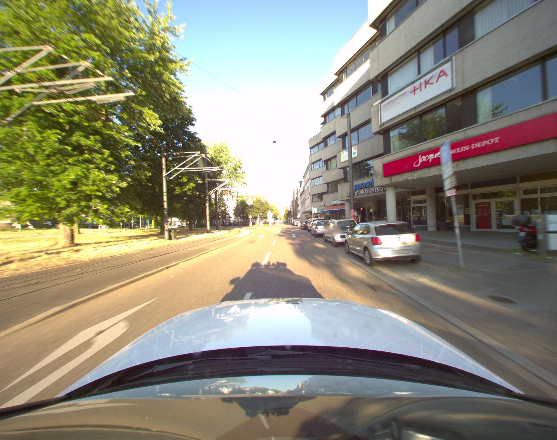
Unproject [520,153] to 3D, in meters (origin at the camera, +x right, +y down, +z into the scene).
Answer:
(9.88, -2.66, 8.65)

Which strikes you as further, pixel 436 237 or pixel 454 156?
pixel 436 237

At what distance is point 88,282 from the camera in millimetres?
5401

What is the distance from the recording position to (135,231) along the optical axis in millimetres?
29253

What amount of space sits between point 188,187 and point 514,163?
23450 millimetres

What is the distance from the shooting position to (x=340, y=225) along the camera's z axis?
1187cm

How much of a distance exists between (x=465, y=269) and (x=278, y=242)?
10968 mm

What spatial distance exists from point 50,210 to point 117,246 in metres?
3.48

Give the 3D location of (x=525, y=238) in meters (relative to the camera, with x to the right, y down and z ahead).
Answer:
(7.95, 0.65, 6.83)

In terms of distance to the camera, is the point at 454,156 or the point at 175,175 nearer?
the point at 454,156

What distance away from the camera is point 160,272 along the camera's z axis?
6.76 meters

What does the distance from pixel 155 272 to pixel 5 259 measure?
698cm

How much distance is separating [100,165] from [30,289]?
8490 mm

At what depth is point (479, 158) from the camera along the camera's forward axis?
386 inches

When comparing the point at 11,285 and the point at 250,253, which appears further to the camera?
the point at 250,253

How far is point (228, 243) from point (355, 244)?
10029mm

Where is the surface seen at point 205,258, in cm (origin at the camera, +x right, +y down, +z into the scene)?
(-339, 171, 917)

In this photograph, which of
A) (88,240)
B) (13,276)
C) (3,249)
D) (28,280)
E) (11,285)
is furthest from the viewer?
(88,240)

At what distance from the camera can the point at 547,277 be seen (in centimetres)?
465

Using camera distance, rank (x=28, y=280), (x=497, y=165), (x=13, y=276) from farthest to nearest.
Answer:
(x=497, y=165)
(x=13, y=276)
(x=28, y=280)

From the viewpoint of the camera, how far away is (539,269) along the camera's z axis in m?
5.15

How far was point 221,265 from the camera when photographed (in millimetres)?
7388

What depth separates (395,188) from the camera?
1619 centimetres
